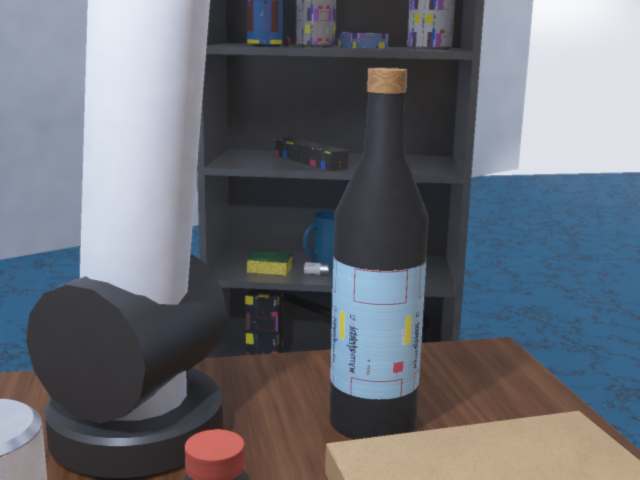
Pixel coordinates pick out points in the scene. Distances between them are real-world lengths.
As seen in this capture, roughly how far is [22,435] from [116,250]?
0.577 feet

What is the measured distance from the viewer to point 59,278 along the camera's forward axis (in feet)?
10.035

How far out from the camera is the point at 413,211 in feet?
1.949

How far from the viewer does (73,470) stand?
1.904 feet

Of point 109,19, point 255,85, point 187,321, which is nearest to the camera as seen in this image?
point 109,19

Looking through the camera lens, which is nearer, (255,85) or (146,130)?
(146,130)

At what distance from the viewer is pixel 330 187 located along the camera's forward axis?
5.766ft

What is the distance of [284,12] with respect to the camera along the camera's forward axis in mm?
1661

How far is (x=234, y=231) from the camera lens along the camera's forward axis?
5.919 ft

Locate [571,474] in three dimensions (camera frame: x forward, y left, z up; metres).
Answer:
(0.547, -0.180, -0.168)

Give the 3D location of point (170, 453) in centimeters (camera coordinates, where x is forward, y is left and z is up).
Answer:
(58.0, 11.3, -16.2)

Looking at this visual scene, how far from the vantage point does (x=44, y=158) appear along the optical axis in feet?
10.862

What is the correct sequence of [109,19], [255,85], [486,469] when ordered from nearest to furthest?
[109,19] → [486,469] → [255,85]

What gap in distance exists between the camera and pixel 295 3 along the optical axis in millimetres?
1654

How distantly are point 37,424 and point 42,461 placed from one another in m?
0.022

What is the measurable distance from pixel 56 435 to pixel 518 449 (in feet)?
1.153

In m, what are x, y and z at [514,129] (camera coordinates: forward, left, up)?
(5.489, -1.396, 0.793)

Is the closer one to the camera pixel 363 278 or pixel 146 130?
pixel 146 130

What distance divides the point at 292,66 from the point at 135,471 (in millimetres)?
1252

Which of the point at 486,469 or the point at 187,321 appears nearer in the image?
the point at 486,469

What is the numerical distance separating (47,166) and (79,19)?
0.646m

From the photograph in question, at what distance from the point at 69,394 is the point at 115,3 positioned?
0.288 m

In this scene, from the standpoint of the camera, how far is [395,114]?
58.6 cm
